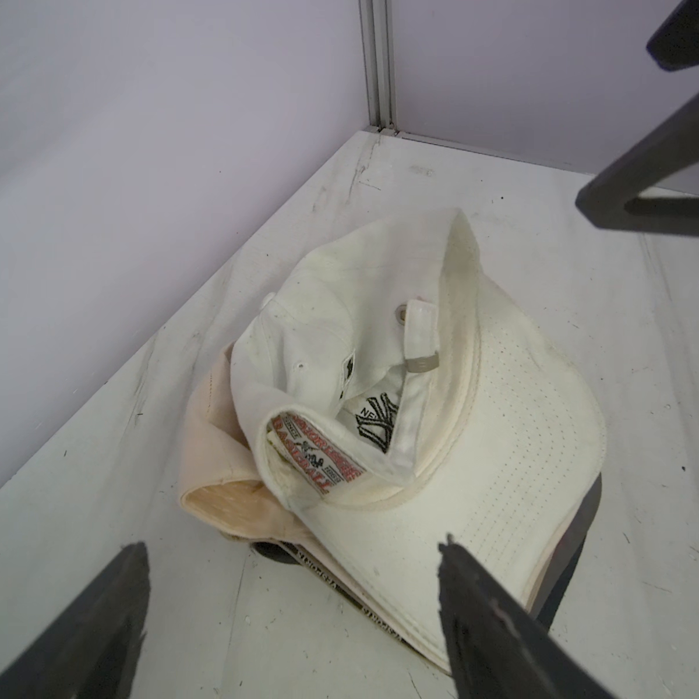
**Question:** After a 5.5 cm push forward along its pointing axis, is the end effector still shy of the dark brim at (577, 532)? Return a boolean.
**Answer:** True

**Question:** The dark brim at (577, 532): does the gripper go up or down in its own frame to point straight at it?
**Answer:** down

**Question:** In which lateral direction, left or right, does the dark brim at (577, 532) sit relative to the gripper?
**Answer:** right

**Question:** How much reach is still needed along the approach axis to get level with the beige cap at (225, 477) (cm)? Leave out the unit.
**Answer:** 6.8

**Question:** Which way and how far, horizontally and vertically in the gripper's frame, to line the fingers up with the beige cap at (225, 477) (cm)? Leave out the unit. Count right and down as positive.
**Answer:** [-3.2, 3.9]

